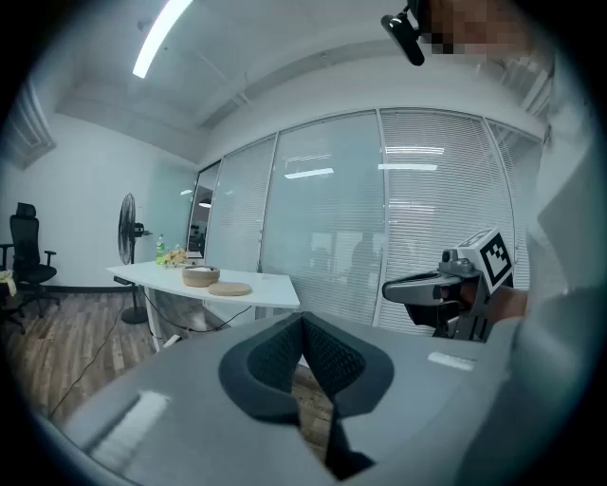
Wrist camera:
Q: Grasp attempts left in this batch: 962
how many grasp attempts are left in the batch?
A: There are 962 grasp attempts left in the batch.
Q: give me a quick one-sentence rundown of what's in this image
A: A fisheye view of an office room with dark gripper fingers up front, a white table holding a round basket and other items, a black fan, an office chair and glass partitions with blinds.
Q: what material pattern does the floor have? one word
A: Wood
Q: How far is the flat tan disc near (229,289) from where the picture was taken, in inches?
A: around 25.4 inches
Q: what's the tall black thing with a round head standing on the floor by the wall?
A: It's a standing fan.
